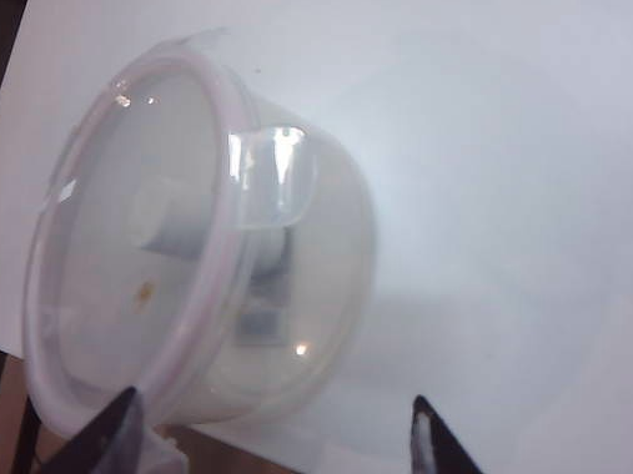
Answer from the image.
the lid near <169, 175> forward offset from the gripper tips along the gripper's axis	0.143 m.
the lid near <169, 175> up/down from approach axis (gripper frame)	Down: 0.046 m.
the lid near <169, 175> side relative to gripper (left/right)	Left.
